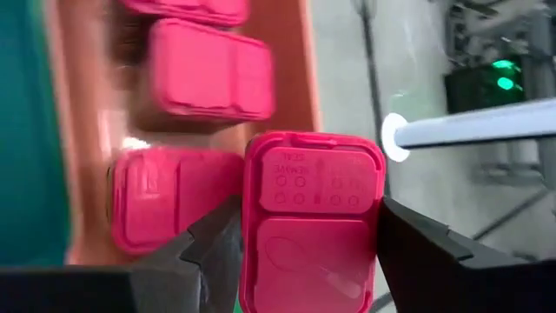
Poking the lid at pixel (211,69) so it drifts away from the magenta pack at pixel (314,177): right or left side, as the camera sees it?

right

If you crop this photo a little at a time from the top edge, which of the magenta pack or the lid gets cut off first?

the lid

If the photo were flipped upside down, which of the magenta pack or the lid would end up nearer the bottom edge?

the lid

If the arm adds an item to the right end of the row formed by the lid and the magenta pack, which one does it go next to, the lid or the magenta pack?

the magenta pack

